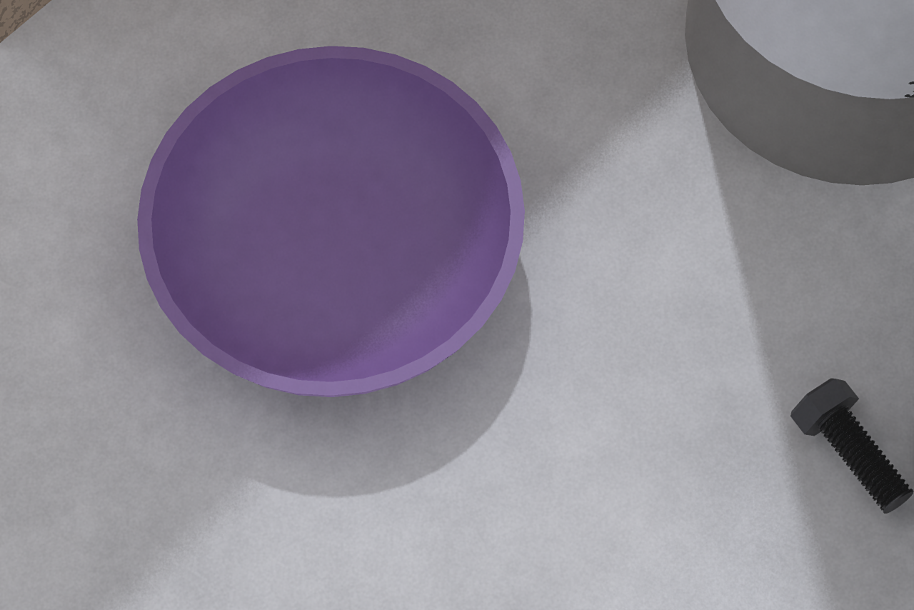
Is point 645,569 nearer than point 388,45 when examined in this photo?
Yes

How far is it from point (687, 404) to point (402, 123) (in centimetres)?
8.8

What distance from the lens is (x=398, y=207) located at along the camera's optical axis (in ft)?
1.750

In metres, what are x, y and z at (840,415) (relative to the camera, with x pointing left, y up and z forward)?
(-0.080, -0.023, 0.508)

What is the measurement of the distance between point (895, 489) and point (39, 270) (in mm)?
190

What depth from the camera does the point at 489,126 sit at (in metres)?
0.523

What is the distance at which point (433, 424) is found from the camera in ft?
1.697

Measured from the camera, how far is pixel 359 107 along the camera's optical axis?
53.7 cm

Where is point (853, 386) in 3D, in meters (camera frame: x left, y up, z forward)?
(-0.085, -0.017, 0.520)

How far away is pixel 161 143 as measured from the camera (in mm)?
522

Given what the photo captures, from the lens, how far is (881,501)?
503mm

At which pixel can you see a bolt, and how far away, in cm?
(850, 441), 50.4 cm

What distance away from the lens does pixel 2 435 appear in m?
0.517

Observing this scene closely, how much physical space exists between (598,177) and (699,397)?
0.056 m

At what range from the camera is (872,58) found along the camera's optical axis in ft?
1.600

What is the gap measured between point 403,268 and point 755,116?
0.083 meters

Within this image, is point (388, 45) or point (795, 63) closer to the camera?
point (795, 63)
